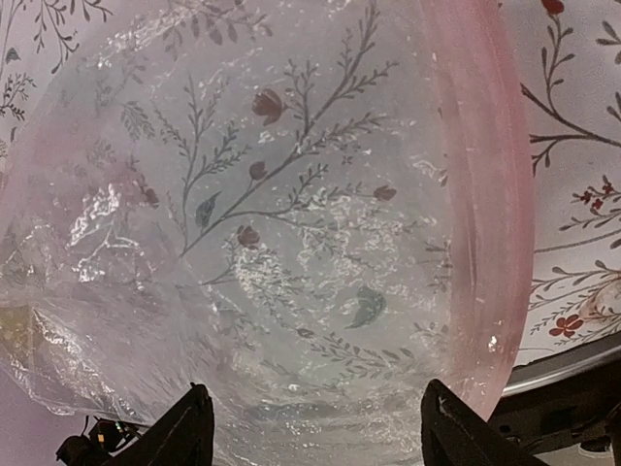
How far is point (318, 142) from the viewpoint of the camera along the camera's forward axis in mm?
107

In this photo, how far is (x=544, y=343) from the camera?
11.6 centimetres

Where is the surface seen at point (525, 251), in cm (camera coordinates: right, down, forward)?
(7.6, 0.7, 10.1)

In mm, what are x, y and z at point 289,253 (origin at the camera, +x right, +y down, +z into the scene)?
(-9, 9, 136)

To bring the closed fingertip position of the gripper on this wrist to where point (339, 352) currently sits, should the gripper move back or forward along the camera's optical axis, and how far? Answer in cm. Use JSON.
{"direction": "forward", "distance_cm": 6.5}

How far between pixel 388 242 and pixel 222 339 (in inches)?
4.88

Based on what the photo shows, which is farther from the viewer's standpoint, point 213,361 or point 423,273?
point 213,361

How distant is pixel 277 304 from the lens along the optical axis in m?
0.154

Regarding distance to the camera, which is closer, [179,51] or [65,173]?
[179,51]

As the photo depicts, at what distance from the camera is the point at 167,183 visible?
0.139 metres

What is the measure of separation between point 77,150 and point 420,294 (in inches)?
7.55

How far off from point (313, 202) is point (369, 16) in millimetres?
67

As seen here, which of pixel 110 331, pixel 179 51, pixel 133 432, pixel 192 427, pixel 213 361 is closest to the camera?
pixel 192 427

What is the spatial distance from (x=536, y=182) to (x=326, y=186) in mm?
72

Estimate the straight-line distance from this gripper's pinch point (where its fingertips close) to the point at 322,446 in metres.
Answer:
0.181

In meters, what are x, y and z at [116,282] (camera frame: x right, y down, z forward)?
(-0.136, 0.035, 0.202)

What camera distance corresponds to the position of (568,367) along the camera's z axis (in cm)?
11.7

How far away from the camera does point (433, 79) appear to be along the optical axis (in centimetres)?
8.5

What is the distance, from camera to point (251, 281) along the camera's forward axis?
0.499 ft

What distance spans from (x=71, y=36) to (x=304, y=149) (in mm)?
136

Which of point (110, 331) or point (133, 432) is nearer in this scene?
point (110, 331)

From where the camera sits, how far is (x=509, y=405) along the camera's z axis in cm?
13.8

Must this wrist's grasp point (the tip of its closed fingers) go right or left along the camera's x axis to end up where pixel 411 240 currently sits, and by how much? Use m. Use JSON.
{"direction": "right", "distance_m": 0.034}

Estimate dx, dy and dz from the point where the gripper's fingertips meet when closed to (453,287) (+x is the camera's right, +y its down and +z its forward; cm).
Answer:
(5.3, -3.1, 2.5)

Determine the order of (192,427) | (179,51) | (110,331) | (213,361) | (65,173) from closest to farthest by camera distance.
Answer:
(192,427), (179,51), (65,173), (213,361), (110,331)

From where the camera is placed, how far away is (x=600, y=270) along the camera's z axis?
92mm

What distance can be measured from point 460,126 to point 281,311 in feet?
0.370
